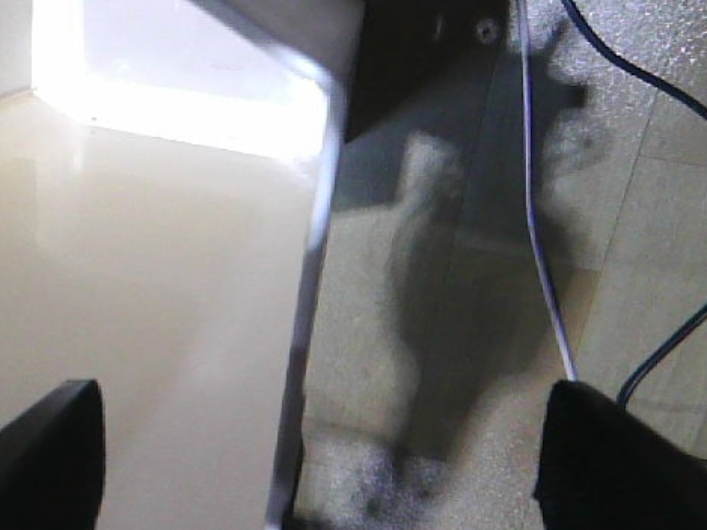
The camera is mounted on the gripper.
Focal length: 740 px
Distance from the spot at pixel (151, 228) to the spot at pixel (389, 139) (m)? ~0.225 m
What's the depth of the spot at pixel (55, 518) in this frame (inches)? ~3.4 in
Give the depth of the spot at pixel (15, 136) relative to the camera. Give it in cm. ~54.1 cm
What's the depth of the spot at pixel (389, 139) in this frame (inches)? ~23.8 in
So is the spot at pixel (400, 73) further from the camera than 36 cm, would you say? Yes
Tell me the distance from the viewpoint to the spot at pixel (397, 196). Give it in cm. ~62.0 cm
